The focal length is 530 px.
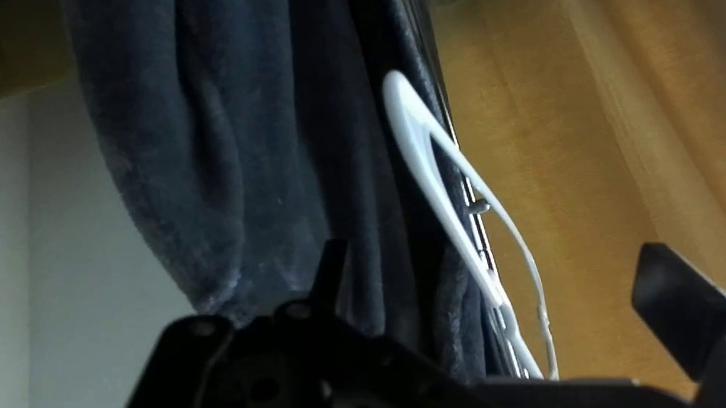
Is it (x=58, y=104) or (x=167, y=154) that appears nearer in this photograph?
(x=167, y=154)

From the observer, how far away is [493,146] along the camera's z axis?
100.0 centimetres

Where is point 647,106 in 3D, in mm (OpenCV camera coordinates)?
(486, -167, 879)

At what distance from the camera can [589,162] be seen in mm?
871

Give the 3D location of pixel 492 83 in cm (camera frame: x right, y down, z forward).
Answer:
(25.8, -24.1, 104.4)

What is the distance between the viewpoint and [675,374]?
28.80 inches

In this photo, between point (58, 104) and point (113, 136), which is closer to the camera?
point (113, 136)

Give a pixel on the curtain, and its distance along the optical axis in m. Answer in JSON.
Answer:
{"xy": [597, 155], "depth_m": 0.861}

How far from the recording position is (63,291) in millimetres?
1250

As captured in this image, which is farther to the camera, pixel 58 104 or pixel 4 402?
pixel 58 104

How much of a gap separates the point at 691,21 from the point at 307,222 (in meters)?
0.995

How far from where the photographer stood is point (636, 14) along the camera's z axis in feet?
3.232

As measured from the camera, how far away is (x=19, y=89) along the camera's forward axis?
1.128 meters

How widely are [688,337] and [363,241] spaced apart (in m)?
0.150

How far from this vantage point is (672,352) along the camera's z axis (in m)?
0.135

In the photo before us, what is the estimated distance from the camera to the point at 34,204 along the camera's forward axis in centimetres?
132.4

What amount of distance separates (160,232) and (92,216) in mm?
1258
